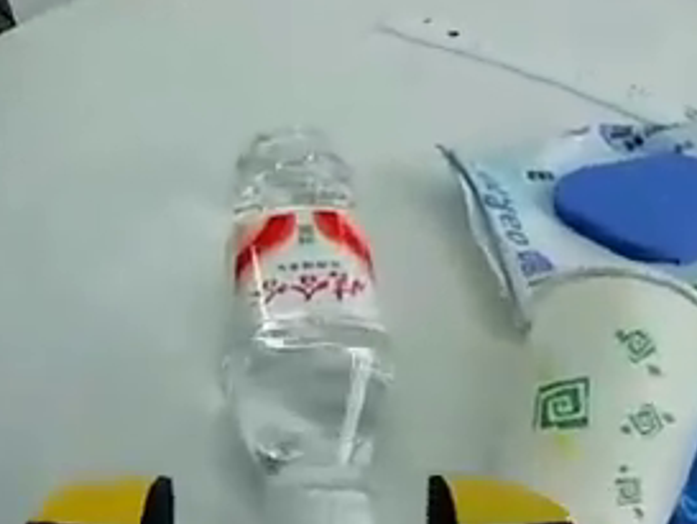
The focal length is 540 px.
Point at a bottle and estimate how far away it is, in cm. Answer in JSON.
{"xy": [307, 346], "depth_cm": 16.1}
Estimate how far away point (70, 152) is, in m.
0.358
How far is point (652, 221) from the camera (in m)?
0.222
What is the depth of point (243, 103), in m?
0.367
